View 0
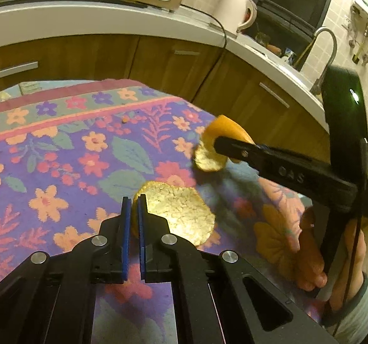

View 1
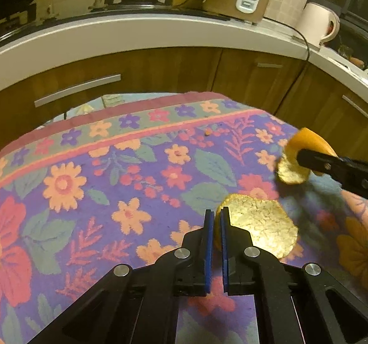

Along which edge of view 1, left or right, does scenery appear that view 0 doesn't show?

left

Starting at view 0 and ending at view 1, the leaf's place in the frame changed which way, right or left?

right

